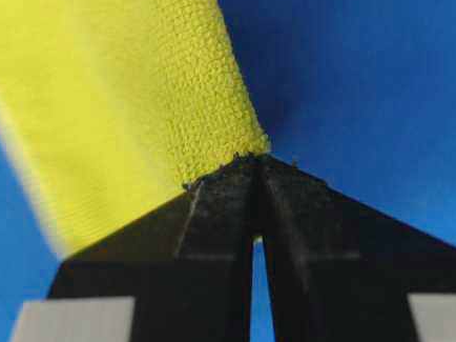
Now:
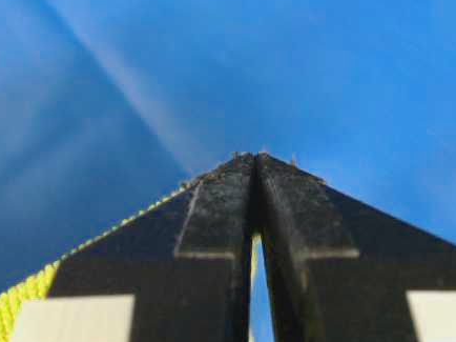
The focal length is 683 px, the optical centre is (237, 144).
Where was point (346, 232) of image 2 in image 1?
on the gripper
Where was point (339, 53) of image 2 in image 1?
out of view
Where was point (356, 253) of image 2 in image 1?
on the gripper
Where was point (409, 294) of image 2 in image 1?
on the gripper
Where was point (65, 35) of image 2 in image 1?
out of view
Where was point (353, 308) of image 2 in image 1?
on the gripper
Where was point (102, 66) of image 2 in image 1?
out of view
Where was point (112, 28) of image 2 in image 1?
out of view
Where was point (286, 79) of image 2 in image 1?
out of view
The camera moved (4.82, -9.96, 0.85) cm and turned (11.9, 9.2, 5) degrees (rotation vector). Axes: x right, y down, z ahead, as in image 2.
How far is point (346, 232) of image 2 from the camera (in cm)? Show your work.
Match in image 1: it moves with the camera, so can't triangulate
Depth by eye ≈ 9.9 cm
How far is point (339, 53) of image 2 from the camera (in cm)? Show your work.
Match in image 1: out of view, so can't triangulate
Depth by eye ≈ 30.2 cm
